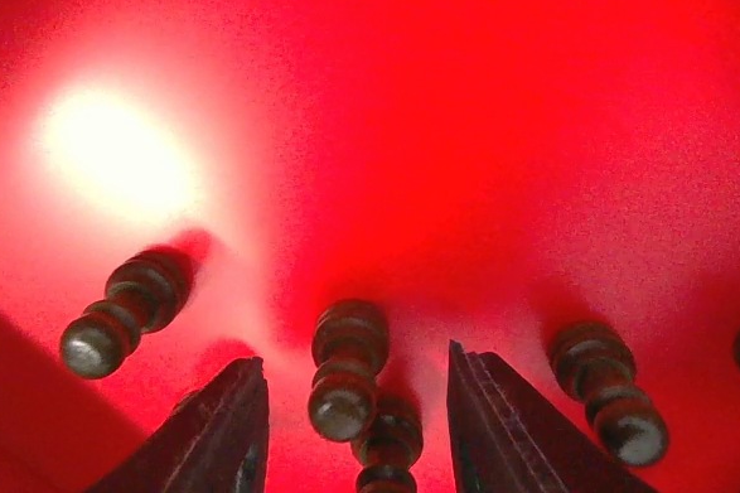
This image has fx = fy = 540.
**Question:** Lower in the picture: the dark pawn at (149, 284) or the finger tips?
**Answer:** the finger tips

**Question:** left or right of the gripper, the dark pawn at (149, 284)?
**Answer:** left

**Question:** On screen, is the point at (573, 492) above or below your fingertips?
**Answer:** below

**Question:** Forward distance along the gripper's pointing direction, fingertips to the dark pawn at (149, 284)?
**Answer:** 1.3 cm

